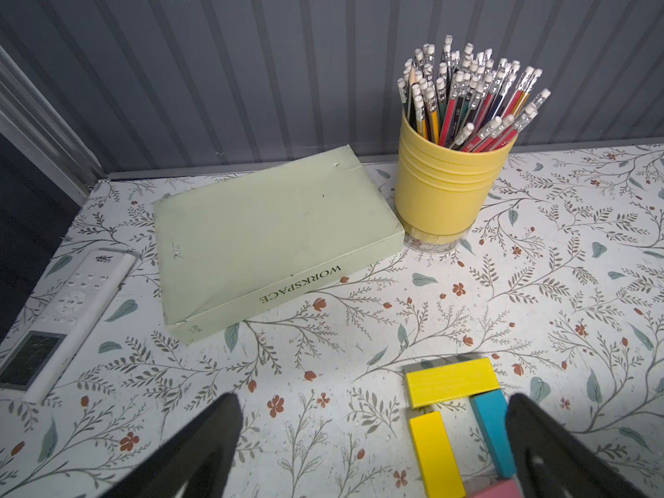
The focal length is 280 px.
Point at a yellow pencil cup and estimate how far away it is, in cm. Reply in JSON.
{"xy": [444, 194], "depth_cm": 28.7}
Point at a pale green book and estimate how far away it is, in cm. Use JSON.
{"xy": [267, 232], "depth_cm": 33.5}
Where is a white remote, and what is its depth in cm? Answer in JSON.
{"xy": [68, 309], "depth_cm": 29.8}
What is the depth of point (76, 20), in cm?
32.4
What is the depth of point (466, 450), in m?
0.256
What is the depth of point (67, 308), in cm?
29.8
